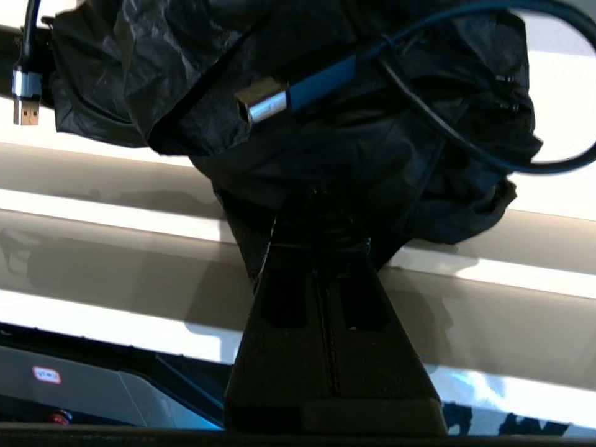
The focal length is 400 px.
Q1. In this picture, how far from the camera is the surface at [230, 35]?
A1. Maybe 12.9 cm.

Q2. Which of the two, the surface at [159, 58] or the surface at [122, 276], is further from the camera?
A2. The surface at [122, 276] is more distant.

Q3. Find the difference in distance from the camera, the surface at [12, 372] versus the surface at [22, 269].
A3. 27.6 cm, approximately.

